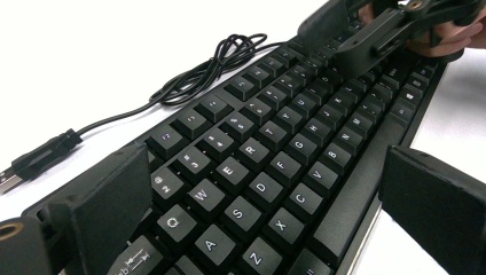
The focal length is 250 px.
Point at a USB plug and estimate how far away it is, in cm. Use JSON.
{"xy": [34, 162], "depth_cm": 13.4}
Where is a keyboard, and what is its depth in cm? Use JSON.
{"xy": [267, 151], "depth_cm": 14.3}
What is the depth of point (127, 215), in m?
0.08
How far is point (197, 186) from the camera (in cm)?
12.5
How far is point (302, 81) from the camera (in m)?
0.19
